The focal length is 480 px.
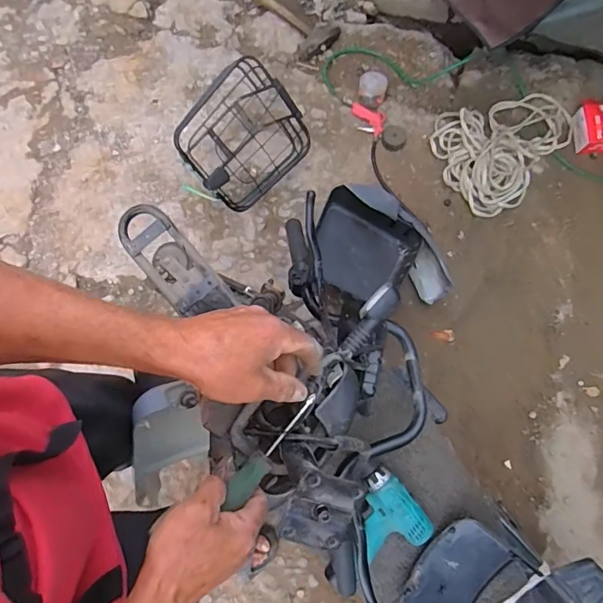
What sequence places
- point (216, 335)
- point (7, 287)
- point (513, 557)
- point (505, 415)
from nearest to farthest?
point (7, 287)
point (216, 335)
point (513, 557)
point (505, 415)

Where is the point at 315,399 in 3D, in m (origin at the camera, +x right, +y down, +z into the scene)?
(0.014, 0.100, 0.488)

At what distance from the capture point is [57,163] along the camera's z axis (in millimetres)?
1459

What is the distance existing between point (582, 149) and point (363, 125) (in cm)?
71.5

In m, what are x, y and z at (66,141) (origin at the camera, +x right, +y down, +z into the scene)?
(-0.734, -0.499, 1.495)

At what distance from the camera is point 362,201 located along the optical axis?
4.462ft

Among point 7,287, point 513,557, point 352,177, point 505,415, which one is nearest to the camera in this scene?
point 7,287

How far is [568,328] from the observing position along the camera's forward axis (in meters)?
1.434

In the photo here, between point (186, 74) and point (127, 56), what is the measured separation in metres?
0.216

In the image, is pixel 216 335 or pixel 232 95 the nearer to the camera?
pixel 216 335

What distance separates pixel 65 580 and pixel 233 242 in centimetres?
110.8

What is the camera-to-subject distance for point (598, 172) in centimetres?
156.7

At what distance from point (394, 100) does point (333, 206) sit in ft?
1.588

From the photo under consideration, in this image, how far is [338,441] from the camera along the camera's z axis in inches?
19.20

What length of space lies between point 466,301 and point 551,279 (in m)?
0.279

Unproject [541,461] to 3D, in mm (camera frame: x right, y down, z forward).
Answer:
(665, 444, 1331)

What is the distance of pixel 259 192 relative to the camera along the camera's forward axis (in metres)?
1.442

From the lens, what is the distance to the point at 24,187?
144.0 cm

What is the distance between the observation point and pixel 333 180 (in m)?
1.511

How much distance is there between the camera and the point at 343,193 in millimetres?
1351

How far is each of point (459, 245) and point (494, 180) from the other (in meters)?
0.229

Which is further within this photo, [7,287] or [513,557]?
[513,557]

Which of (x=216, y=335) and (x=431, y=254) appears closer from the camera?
(x=216, y=335)
